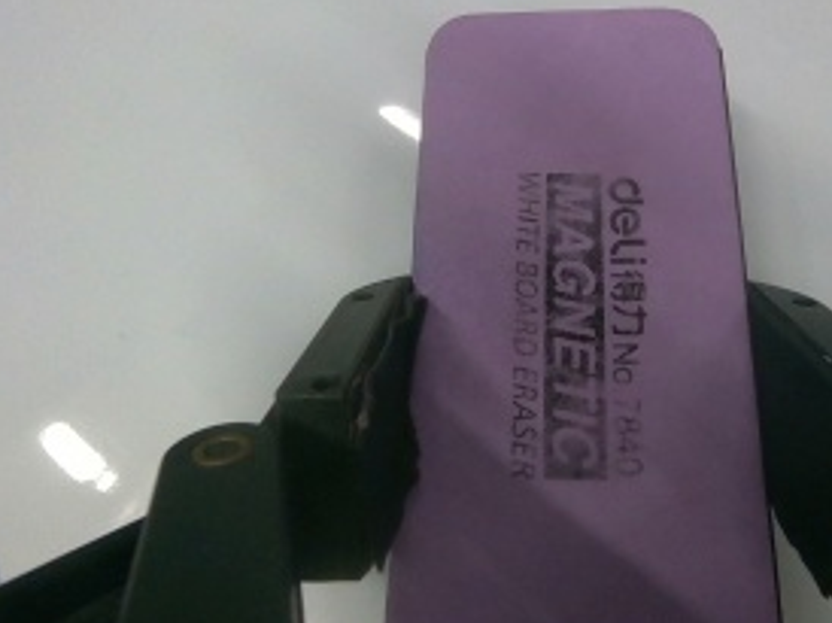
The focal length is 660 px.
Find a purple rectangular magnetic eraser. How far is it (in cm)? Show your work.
Pixel: (584, 542)
Endpoints: (423, 335), (745, 335)
Size in the image = 745 - 423 = 322 px
Real size: about 4.2 cm
Depth = focal length * real size / size in the image = 660 * 4.2 / 322 = 8.6 cm
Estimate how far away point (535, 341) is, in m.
0.086
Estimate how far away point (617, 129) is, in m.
0.093
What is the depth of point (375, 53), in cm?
14.8
